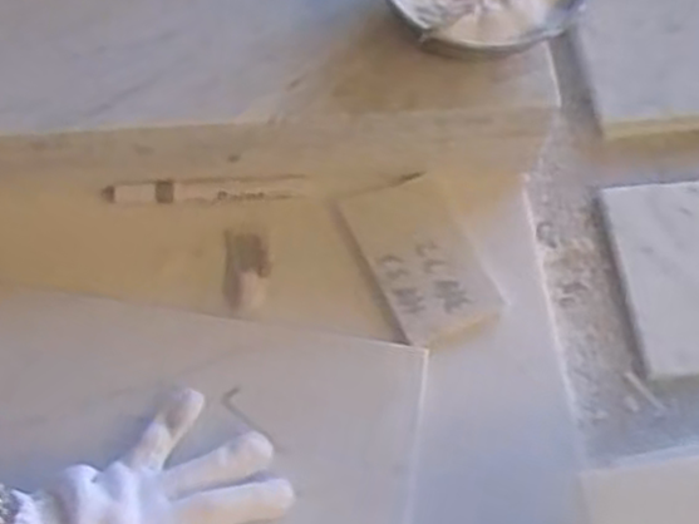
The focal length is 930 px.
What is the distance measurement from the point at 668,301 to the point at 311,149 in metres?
0.276

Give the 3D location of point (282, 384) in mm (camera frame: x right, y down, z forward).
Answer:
(-44, 80, 611)

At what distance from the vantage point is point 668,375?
2.128 feet

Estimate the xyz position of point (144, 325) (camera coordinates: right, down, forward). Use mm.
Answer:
(-136, 42, 619)

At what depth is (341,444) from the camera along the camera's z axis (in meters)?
0.598

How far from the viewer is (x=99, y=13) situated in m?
0.653

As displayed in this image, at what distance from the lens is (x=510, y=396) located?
0.620m

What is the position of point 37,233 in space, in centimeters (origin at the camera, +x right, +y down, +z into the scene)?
(-23.2, -2.1, 68.9)

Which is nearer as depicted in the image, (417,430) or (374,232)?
(417,430)

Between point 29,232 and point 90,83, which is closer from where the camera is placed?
point 90,83

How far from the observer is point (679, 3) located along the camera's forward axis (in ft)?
2.564

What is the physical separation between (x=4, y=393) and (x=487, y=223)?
35.5cm

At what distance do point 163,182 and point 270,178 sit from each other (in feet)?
0.252

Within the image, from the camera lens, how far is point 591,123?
73.8cm

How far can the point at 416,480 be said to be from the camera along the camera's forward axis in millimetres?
589

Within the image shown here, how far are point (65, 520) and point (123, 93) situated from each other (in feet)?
0.906

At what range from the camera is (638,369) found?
25.62 inches

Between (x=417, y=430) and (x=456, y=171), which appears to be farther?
(x=456, y=171)

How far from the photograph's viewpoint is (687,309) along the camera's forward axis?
66.7 centimetres

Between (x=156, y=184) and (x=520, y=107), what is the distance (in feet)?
0.861

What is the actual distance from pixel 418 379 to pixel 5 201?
0.330 m
